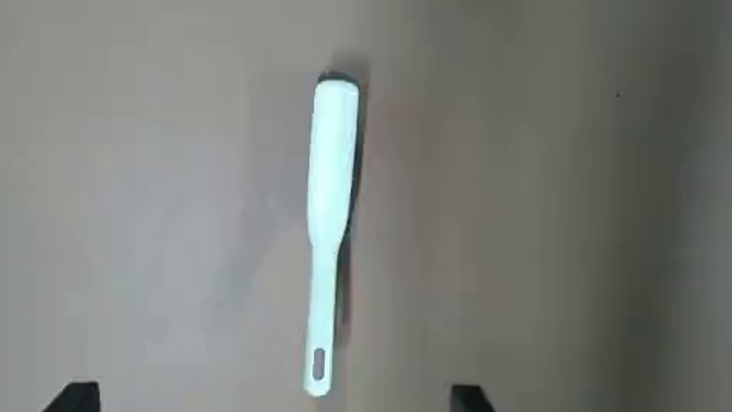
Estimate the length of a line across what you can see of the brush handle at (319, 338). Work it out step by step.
Actual size ≈ 12.7 cm
Edge pixels: (316, 396), (325, 252)
Size in the image = sqrt((325 - 316)^2 + (396 - 252)^2) = 144 px
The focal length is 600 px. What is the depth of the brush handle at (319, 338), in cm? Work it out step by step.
Depth = focal length * actual size / size in the image = 600 * 12.7 / 144 = 52.9 cm
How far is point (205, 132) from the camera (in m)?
0.572
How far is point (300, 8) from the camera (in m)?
0.554
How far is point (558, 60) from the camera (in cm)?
56.0
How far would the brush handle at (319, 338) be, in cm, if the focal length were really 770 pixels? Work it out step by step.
Depth = focal length * actual size / size in the image = 770 * 12.7 / 144 = 67.9 cm
